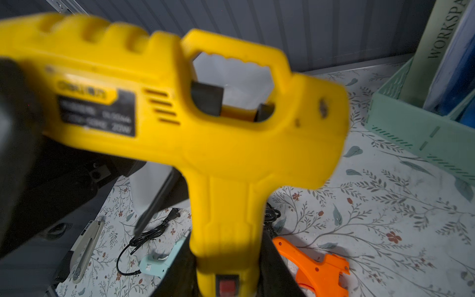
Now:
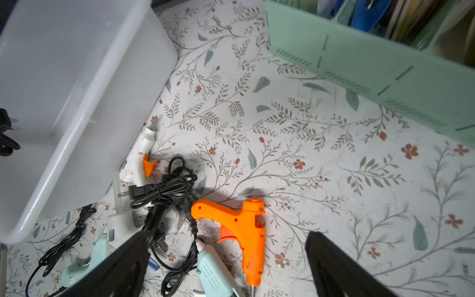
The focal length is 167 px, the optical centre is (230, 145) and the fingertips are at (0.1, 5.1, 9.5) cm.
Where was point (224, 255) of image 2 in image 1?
out of view
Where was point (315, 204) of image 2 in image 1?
[415, 288]
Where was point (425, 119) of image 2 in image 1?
out of view
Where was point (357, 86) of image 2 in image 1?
[471, 177]
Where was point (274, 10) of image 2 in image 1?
[381, 100]
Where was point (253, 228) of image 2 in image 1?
[336, 286]
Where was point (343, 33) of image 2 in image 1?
[456, 128]
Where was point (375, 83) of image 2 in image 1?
out of view
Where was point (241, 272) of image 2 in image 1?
out of view
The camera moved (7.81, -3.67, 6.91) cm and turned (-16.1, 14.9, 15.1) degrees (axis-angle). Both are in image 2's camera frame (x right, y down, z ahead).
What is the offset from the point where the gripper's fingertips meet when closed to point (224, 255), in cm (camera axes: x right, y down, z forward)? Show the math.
Same point in image 1: out of view, so can't triangulate
Estimated depth: about 26.2 cm
Right of the camera: about -1.0 cm
Down from the camera: about 16.1 cm
Offset = (right, down, depth) - fingertips = (-1.0, 16.1, 26.2) - (0.1, 5.1, 9.5) = (-1.1, 11.0, 16.7) cm
Between the fingers? no
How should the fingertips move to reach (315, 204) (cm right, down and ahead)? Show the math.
Same point in image 1: (415, 288)
Lens distortion: small, but non-square pixels can throw off triangulation
Estimated depth: about 23.1 cm
Right of the camera: about 11.9 cm
Down from the camera: about 7.6 cm
Offset = (right, down, depth) - fingertips = (11.9, 7.6, 23.1) - (0.1, 5.1, 9.5) = (11.8, 2.5, 13.6) cm
Between the fingers? no
